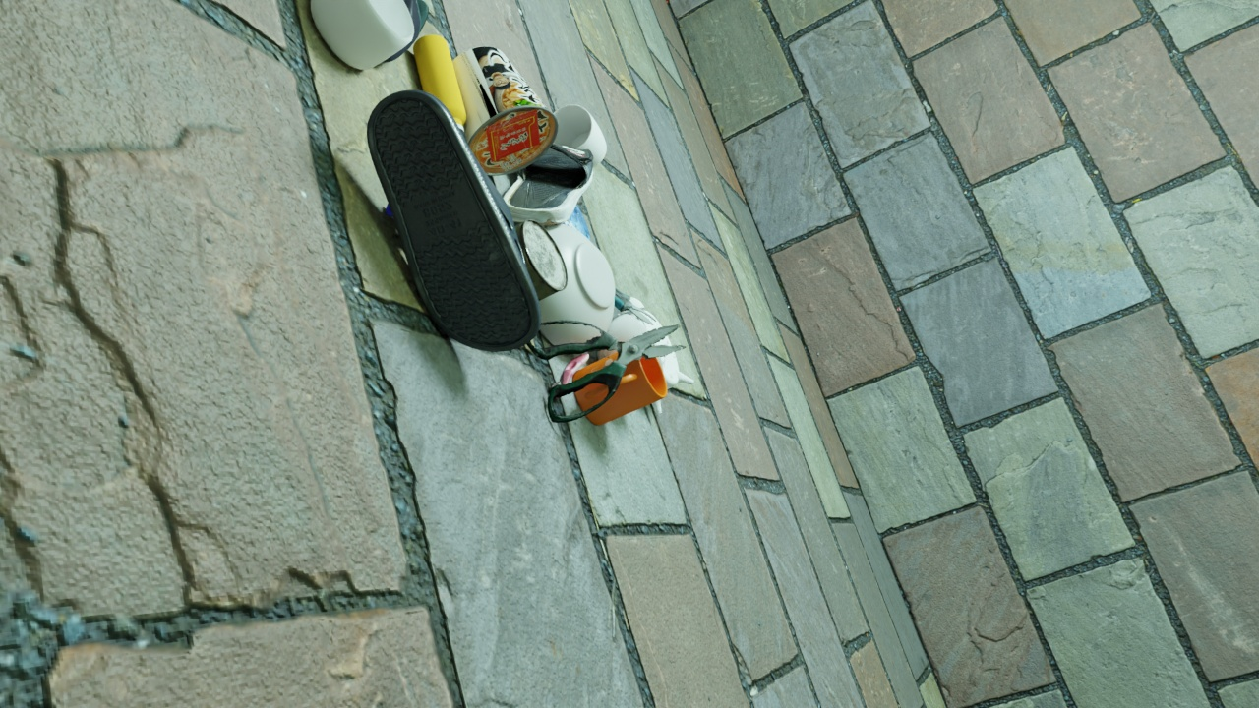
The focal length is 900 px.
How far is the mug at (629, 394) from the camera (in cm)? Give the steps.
Edge pixels: (576, 403), (661, 367)
Actual size ≈ 11.6 cm
Size in pixels = √((661 - 576)² + (403 - 367)²) = 92 px
Distance = focal length × actual size / size in pixels = 900 × 11.6 / 92 = 113.5 cm
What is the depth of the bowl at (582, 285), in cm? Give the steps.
Edge pixels: (568, 223), (563, 344)
Actual size ≈ 15.6 cm
Size in pixels = √((568 - 563)² + (344 - 223)²) = 121 px
Distance = focal length × actual size / size in pixels = 900 × 15.6 / 121 = 116.0 cm
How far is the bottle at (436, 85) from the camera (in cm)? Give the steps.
Edge pixels: (435, 34), (459, 125)
Actual size ≈ 11.3 cm
Size in pixels = √((459 - 435)² + (125 - 34)²) = 94 px
Distance = focal length × actual size / size in pixels = 900 × 11.3 / 94 = 108.2 cm
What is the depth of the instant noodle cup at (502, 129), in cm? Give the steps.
Edge pixels: (454, 60), (535, 160)
Actual size ≈ 16.2 cm
Size in pixels = √((535 - 454)² + (160 - 60)²) = 129 px
Distance = focal length × actual size / size in pixels = 900 × 16.2 / 129 = 113.0 cm
